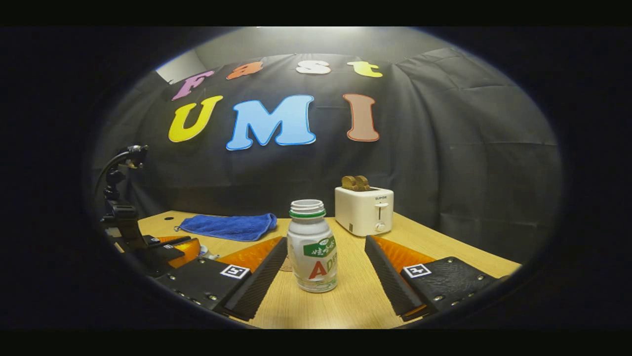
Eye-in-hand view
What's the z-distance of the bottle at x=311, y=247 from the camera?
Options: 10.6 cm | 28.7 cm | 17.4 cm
17.4 cm
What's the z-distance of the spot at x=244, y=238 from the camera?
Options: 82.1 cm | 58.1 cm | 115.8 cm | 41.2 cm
41.2 cm
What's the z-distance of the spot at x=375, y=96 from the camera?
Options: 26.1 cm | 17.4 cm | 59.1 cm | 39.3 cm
59.1 cm
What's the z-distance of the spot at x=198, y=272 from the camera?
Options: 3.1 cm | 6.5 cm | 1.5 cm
6.5 cm
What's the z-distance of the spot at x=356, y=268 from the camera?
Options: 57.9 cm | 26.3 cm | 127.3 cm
26.3 cm
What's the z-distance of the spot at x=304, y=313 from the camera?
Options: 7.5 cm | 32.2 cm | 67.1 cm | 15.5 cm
15.5 cm
